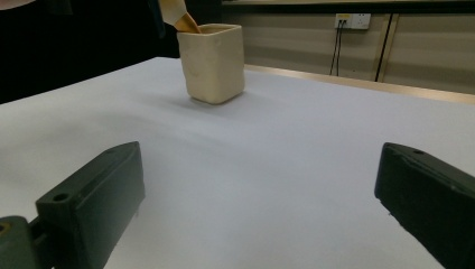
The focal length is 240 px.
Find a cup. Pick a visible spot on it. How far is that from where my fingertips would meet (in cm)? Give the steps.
Where the fingertips would meet: pixel (256, 148), depth ≈ 11.2 cm
Cup: pixel (212, 48), depth ≈ 33.9 cm
Forward = object depth - fingertip depth = 33.9 - 11.2 = 22.7 cm
Right of the fingertips ≈ -4.3 cm
Down from the fingertips ≈ -12.6 cm
Total distance = √(forward² + right² + down²) = √(22.7² + (-4.3)² + (-12.6)²) = 26.3 cm
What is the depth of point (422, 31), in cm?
116.4
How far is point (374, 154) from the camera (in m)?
0.260
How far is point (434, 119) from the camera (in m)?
0.311
